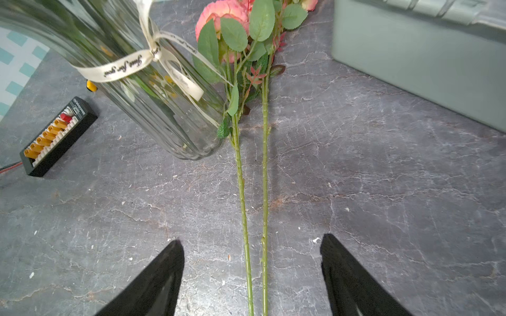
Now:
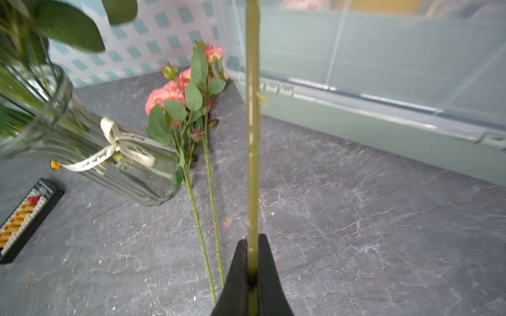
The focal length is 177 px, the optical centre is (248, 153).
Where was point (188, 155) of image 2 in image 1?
[240, 103]
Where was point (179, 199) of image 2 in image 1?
[220, 156]
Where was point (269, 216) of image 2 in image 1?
[341, 211]
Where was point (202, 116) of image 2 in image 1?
[267, 55]
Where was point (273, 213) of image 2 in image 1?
[348, 209]
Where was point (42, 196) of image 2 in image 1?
[75, 116]
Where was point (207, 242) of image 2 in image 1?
[249, 220]
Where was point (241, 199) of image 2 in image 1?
[303, 178]
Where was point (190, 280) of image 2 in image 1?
[221, 258]
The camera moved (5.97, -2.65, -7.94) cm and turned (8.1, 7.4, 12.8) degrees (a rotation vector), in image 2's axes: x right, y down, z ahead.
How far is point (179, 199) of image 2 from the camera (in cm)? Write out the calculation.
In image 1: (220, 156)
Lens distortion: small
Corrected for the turn = (220, 156) rotated by (-8.1, -7.4, -12.8) degrees = (200, 191)
Parallax in x = 200 - 179 = 21 px
Pixels from centre = 200 - 248 = -48 px
Depth = (focal length * move right - pixels from centre * move ahead) / parallax = (177 * 5.97 - (-48) * (-7.94)) / 21 = (1056.69 - 381.12) / 21 = 675.57 / 21 = 32.2 cm
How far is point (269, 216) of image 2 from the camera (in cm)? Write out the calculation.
In image 1: (341, 211)
Lens distortion: small
Corrected for the turn = (341, 211) rotated by (-8.1, -7.4, -12.8) degrees = (330, 216)
Parallax in x = 330 - 269 = 61 px
Pixels from centre = 330 - 248 = 82 px
Depth = (focal length * move right - pixels from centre * move ahead) / parallax = (177 * 5.97 - 82 * (-7.94)) / 61 = (1056.69 - (-651.08)) / 61 = 1707.77 / 61 = 28.0 cm
